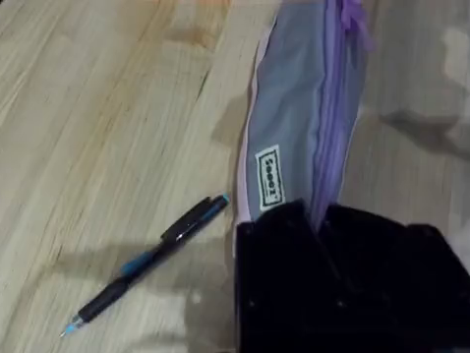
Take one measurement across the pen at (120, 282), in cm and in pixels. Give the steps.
Physical size ≈ 14.8 cm
Opposite edges: (61, 334), (224, 194)
Apparent size = sqrt((224 - 61)^2 + (334 - 194)^2) = 215 px
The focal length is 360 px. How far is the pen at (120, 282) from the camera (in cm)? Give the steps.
Depth = focal length * physical size / apparent size = 360 * 14.8 / 215 = 24.8 cm
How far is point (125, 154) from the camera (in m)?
0.28
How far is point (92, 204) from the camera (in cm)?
26.9
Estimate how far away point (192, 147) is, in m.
0.29
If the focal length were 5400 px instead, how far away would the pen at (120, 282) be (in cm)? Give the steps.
Depth = focal length * physical size / apparent size = 5400 * 14.8 / 215 = 371.7 cm
